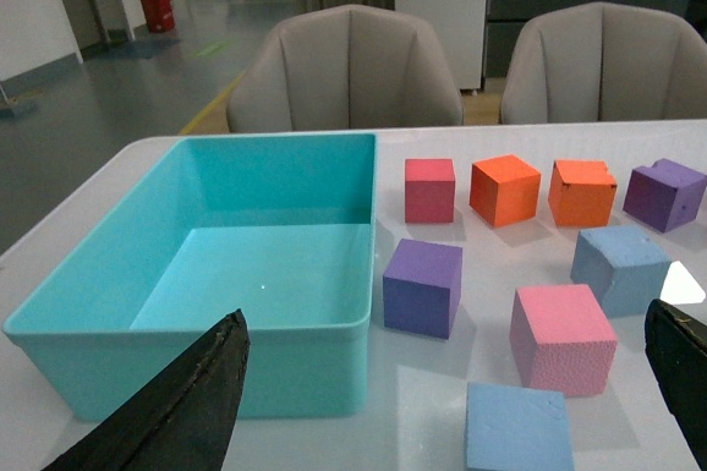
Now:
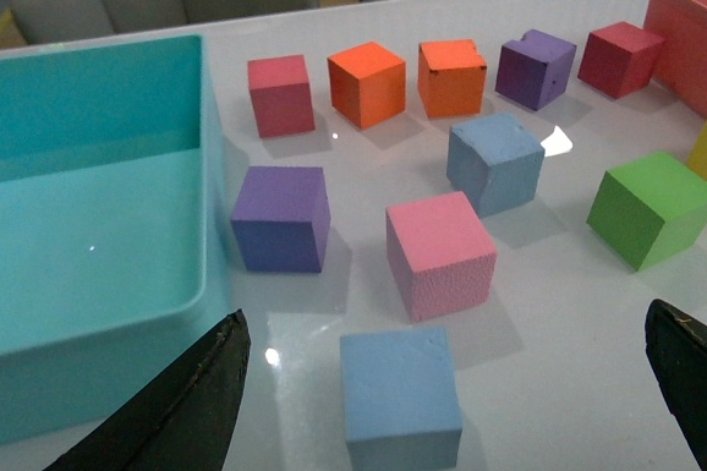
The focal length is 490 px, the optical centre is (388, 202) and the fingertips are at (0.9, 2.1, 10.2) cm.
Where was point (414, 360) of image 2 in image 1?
[533, 415]
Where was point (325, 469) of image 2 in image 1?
out of view
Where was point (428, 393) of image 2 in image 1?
[544, 444]
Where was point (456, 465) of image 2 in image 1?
out of view
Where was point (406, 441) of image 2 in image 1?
out of view
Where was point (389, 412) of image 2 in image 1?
[507, 453]
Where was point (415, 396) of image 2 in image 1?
[532, 444]
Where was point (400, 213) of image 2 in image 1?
[529, 293]
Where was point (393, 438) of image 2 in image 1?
out of view
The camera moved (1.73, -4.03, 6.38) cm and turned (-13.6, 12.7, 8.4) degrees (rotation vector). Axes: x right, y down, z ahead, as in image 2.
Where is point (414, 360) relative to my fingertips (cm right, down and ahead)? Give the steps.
In image 1: (533, 415)
Lens distortion: small
Without the rotation = (533, 415) rotated by (13.6, -12.7, -8.4) degrees = (433, 269)
Parallax in y = 269 − 360 = -91 px
Pixels from centre = 269 − 202 = 67 px
Depth = (focal length × move down − pixels from centre × move ahead) ÷ parallax = (490 × (-4.03) − 67 × 6.38) ÷ (-91) = (-1974.7 − 427.46) ÷ (-91) = -2402.16 ÷ (-91) = 26.4 cm
Right of the camera = (x − centre x) × depth ÷ focal length = (414 − 388) × 26.4 ÷ 490 = 1.4 cm
Down from the camera = (y − centre y) × depth ÷ focal length = (360 − 202) × 26.4 ÷ 490 = 8.5 cm
Offset = (right, down, depth) − fingertips = (1.4, 8.5, 26.4) − (0.9, 2.1, 10.2) = (0.5, 6.4, 16.2) cm
If I closed now, would that point be between the fingertips? no
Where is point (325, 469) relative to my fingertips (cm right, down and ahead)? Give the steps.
In image 1: out of view, so can't triangulate
Estimated depth ≈ 28.3 cm
Right of the camera ≈ -3.7 cm
Down from the camera ≈ 15.6 cm
Offset = (right, down, depth) − fingertips = (-3.7, 15.6, 28.3) − (0.9, 2.1, 10.2) = (-4.6, 13.5, 18.1) cm
If I closed now, would that point be between the fingertips? no
